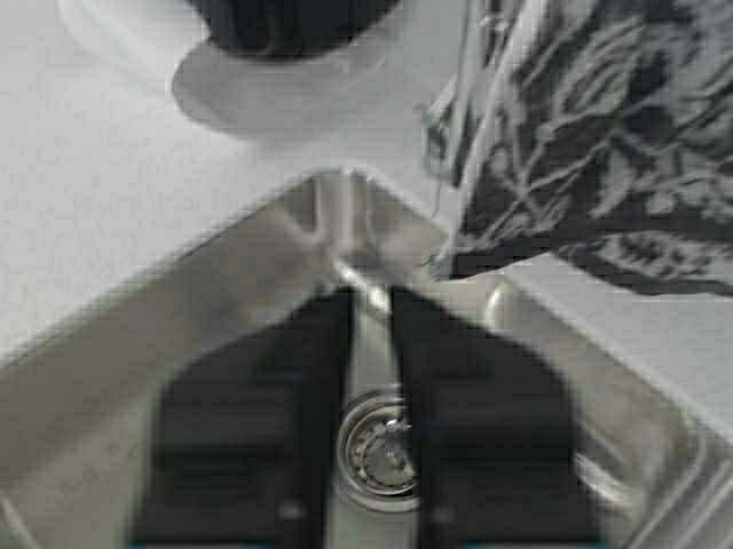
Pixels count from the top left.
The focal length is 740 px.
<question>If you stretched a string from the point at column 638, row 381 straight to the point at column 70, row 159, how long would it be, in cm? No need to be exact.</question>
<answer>43 cm.</answer>
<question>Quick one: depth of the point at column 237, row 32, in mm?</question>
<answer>443 mm.</answer>
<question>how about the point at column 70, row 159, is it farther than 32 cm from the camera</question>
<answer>Yes.</answer>
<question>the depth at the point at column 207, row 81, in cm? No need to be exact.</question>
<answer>57 cm.</answer>
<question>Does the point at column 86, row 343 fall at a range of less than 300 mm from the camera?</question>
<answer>No.</answer>
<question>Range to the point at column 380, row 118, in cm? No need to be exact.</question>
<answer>57 cm.</answer>
